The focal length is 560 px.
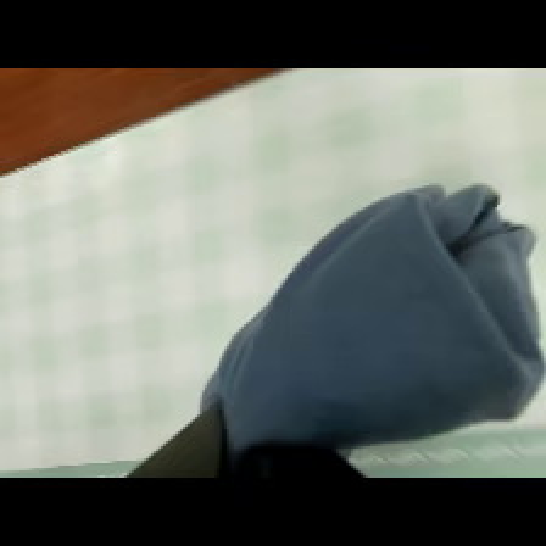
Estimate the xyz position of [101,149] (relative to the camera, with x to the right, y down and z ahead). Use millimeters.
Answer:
(-156, -177, 643)

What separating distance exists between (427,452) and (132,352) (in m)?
0.323

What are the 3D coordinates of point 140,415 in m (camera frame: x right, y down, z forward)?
(-0.108, 0.125, 0.621)

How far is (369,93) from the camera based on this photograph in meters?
0.505

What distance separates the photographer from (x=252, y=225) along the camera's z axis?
555mm

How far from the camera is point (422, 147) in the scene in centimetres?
48.5

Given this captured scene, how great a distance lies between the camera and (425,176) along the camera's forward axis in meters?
0.485

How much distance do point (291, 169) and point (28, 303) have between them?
1.228ft

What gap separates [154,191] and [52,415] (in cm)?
29.9

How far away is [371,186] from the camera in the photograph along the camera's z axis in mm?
504

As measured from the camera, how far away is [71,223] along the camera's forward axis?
2.179 feet

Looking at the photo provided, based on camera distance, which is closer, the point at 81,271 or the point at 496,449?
the point at 496,449

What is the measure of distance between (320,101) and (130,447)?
41.7cm

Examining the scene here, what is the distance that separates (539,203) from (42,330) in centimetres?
55.0

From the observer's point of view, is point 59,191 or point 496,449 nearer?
point 496,449

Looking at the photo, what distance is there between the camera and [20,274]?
0.703 meters

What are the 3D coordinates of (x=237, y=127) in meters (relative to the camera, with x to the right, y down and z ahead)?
(0.001, -0.177, 0.563)

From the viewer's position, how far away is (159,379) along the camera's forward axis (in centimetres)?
60.9

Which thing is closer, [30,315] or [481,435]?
[481,435]

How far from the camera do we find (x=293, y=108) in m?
0.536

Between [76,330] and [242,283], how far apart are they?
8.93 inches
